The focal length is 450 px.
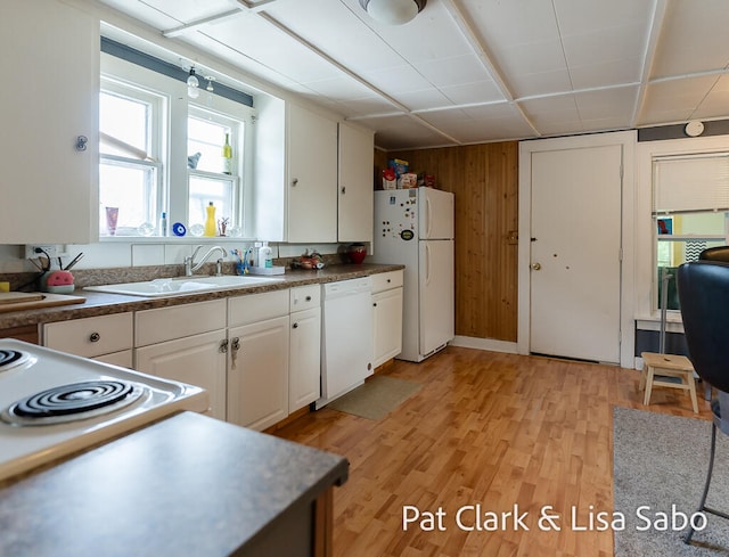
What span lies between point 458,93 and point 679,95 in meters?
1.57

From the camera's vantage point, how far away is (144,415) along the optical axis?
731 mm

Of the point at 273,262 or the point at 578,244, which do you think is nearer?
the point at 273,262

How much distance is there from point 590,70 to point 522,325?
259cm

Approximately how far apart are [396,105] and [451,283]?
81.8 inches

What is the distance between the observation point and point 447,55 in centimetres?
257

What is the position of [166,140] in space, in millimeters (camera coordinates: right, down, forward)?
(-1183, -825, 2723)

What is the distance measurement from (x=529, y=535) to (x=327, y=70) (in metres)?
2.67

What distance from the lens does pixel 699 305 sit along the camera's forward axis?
1.66 meters

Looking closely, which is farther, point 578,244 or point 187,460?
point 578,244

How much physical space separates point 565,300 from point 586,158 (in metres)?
1.36

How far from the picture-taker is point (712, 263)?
5.26 feet

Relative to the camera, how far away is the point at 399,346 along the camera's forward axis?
13.9ft

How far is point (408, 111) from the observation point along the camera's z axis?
367 centimetres

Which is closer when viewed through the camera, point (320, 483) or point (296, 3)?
point (320, 483)

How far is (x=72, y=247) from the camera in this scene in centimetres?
223

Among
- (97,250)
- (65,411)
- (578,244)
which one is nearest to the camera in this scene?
(65,411)

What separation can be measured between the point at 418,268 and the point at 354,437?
1955 mm

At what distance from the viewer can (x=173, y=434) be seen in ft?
2.27

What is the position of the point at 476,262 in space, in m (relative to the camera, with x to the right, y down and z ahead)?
(1.21, -0.17, 4.91)

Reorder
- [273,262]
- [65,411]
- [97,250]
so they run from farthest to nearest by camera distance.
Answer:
[273,262] → [97,250] → [65,411]

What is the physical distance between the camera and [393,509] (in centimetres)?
201

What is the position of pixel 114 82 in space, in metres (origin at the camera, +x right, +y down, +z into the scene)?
(-1.34, -1.05, 2.44)
